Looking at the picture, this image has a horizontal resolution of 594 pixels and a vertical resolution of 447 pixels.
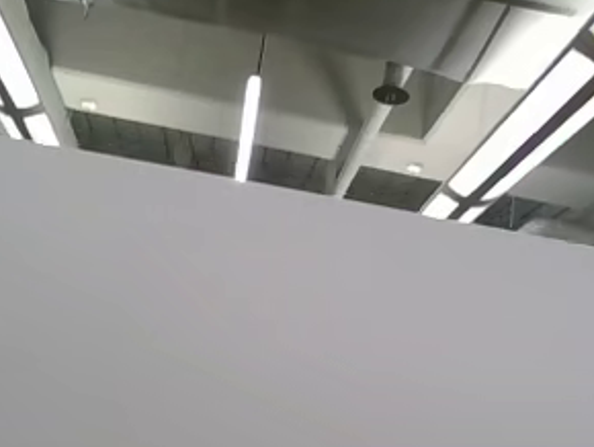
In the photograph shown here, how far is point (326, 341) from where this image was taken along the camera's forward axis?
0.496m

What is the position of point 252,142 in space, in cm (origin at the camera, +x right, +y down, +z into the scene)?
(-19.4, -34.1, 347.9)

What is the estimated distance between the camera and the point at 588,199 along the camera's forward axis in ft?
11.183

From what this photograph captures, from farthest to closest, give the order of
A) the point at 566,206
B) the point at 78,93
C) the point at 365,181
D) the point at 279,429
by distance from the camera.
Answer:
the point at 365,181
the point at 78,93
the point at 566,206
the point at 279,429

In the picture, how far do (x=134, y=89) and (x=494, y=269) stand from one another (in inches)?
127.74

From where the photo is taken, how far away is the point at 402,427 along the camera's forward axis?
1.598ft

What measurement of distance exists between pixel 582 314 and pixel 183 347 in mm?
255

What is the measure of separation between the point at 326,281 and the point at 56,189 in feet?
0.597

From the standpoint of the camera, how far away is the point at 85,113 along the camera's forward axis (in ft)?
14.052

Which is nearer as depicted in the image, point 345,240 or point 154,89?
point 345,240

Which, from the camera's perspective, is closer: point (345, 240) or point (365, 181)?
point (345, 240)

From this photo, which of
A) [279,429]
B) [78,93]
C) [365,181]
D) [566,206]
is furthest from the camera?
[365,181]

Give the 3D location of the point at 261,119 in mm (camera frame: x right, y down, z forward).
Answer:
(-161, -443, 3536)

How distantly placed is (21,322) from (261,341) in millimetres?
150

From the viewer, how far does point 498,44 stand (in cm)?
214.3

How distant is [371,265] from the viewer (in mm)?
510

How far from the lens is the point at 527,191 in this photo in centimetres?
341.3

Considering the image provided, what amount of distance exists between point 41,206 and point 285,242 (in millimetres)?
157

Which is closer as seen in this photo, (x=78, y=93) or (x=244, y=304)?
(x=244, y=304)

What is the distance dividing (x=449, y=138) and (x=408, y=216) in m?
2.670

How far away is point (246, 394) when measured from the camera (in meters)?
0.483

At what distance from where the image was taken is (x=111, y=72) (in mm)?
3609

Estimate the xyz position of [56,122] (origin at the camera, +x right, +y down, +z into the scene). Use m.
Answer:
(-1.176, -0.491, 3.885)
